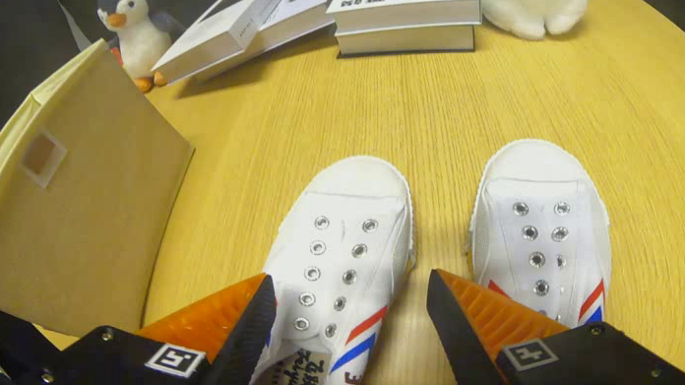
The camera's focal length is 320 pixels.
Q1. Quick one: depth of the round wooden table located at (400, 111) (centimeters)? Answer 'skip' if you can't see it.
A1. 27.9 cm.

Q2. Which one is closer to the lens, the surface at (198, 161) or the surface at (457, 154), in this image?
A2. The surface at (457, 154).

